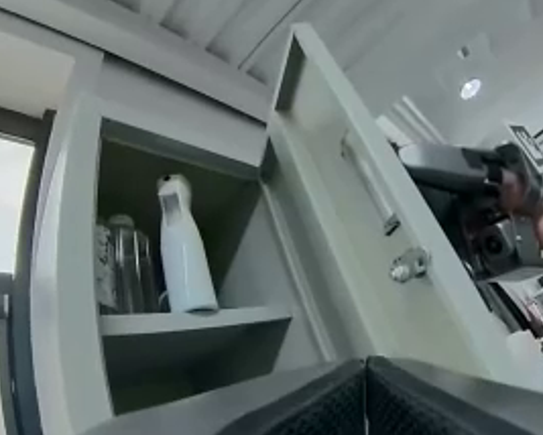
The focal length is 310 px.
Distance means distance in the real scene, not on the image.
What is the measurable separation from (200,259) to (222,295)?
0.208 m

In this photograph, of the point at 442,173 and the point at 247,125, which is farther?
the point at 247,125

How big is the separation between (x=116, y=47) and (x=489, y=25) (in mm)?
1730

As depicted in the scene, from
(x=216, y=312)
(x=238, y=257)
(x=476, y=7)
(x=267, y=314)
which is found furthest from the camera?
(x=476, y=7)

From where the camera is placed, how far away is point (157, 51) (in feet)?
3.770

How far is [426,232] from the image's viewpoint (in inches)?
6.38

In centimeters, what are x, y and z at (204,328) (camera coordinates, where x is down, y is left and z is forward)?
(12.4, 7.9, 34.8)

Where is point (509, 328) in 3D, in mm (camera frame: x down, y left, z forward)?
(890, -1769, 1803)

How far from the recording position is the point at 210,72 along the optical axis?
1318 mm

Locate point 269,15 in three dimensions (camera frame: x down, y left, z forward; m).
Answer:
(-0.929, 0.054, 1.301)

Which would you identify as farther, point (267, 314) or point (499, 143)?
point (267, 314)

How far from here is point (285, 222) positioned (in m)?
0.455

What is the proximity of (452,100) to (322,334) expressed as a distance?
21.148 feet

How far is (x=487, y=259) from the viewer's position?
0.204m

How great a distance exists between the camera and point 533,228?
0.196 meters

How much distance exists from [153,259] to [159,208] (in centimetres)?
9.4

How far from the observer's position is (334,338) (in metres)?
0.360

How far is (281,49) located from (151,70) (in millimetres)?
644

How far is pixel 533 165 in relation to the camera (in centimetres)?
19.2

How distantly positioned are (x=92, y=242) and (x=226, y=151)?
0.255 meters

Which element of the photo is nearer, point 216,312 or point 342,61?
point 216,312

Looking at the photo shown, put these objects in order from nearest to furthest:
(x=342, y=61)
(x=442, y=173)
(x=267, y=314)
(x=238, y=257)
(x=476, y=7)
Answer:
1. (x=442, y=173)
2. (x=267, y=314)
3. (x=238, y=257)
4. (x=476, y=7)
5. (x=342, y=61)

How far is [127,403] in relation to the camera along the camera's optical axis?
0.522 metres
